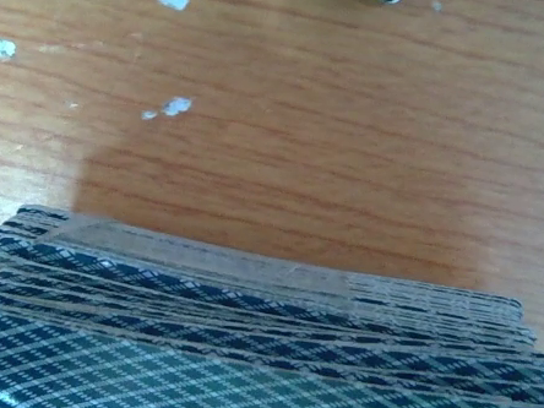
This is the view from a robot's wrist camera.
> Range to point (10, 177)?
88 mm
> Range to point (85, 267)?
75 mm
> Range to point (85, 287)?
73 mm
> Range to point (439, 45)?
80 mm
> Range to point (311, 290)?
83 mm
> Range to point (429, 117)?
84 mm
